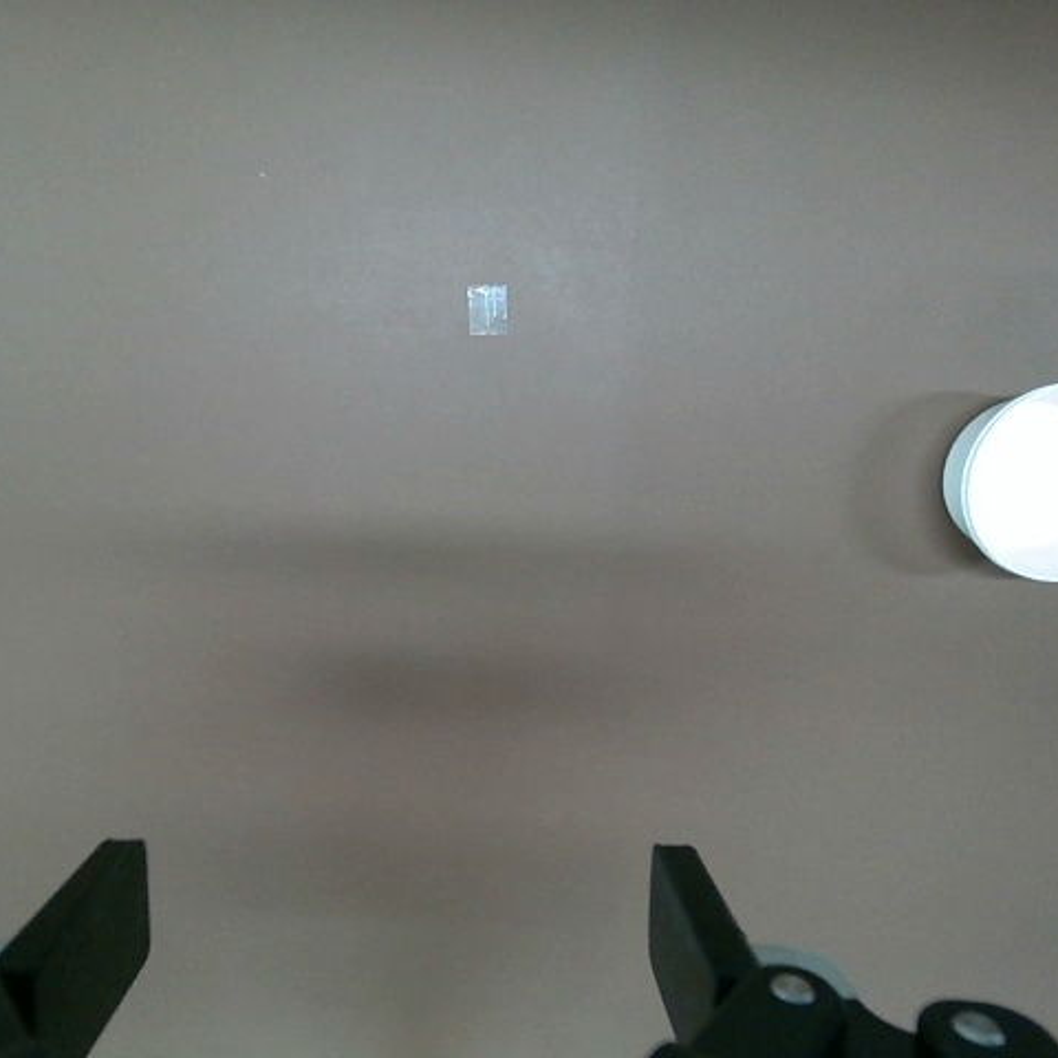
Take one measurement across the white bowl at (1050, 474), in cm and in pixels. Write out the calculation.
Actual span ≈ 11.9 cm
Edge pixels: (1049, 386), (1049, 580)
Span in the image = 580 - 386 = 194 px
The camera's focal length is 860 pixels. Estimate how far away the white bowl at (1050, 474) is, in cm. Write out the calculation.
Depth = focal length · actual span / span in the image = 860 · 11.9 / 194 = 52.8 cm
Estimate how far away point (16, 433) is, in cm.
55.2
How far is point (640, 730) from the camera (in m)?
0.579
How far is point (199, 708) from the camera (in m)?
0.583
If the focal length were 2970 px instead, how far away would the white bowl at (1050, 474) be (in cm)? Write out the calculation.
Depth = focal length · actual span / span in the image = 2970 · 11.9 / 194 = 182.2 cm
